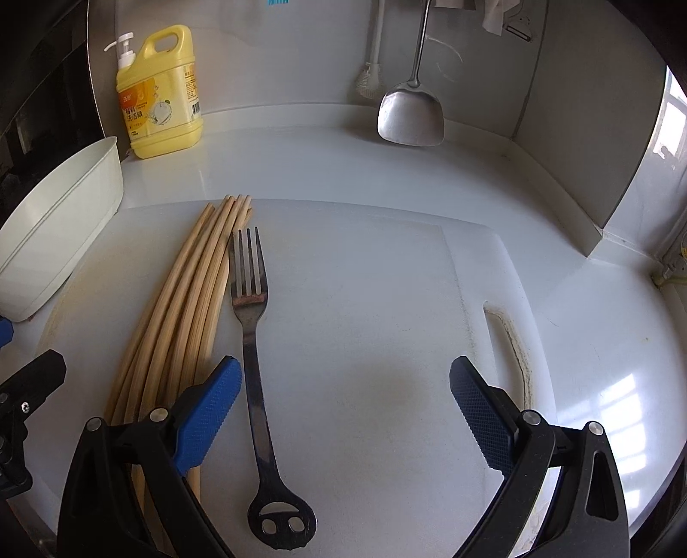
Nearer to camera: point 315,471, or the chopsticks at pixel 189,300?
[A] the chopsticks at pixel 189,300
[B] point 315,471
B
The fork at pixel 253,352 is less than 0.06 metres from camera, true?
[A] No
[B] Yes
A
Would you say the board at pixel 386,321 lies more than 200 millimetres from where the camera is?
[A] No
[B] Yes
A
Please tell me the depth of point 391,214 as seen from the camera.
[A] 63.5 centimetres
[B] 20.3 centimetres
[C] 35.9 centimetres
B
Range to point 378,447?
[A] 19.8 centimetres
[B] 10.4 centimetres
B
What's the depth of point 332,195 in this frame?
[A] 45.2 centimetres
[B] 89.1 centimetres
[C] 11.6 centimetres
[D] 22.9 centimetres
D
